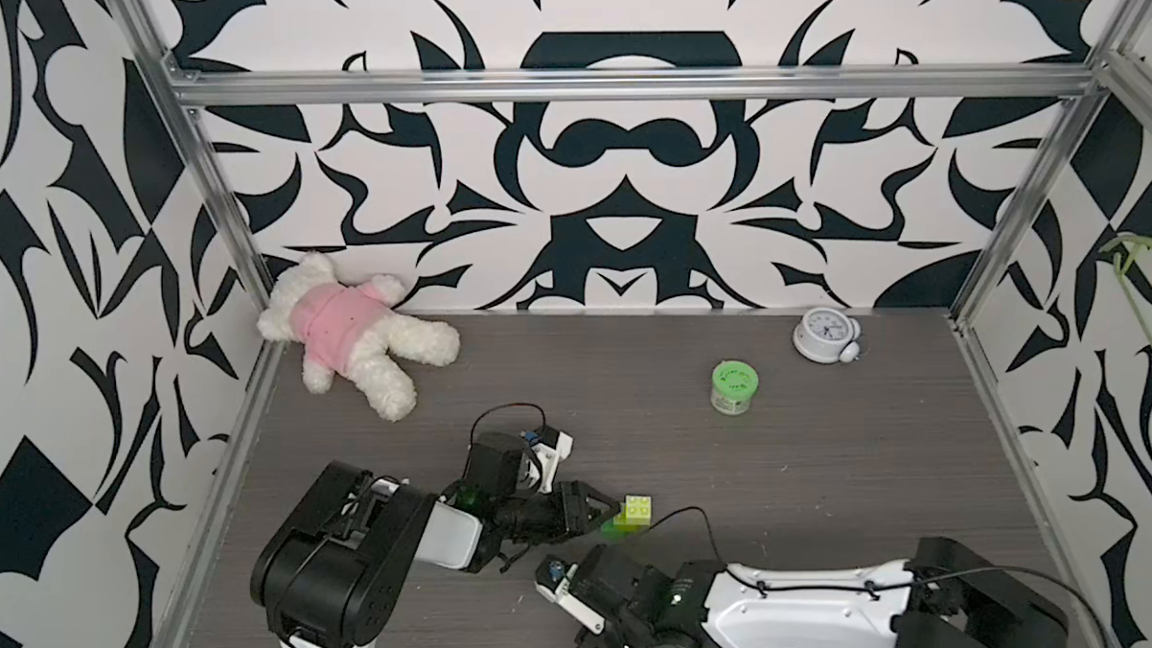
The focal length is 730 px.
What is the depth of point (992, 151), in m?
1.051
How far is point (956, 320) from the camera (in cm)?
126.0
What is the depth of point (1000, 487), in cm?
104.5
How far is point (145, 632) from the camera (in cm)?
92.6
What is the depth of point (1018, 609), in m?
0.491
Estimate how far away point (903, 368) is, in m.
1.202
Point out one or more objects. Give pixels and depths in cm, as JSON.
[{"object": "green lidded jar", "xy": [734, 381], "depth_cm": 108.0}, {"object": "white plush toy pink shirt", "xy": [341, 327], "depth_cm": 108.0}, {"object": "small white alarm clock", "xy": [828, 335], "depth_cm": 115.6}]
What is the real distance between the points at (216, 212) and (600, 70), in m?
0.606
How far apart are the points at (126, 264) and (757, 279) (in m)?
0.915
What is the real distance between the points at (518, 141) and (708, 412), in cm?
48.6
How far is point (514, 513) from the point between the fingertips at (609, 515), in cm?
16.0
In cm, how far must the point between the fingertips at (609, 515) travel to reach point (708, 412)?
24.8
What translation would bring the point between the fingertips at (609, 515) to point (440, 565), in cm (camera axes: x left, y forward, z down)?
16.8, -27.3, -0.1
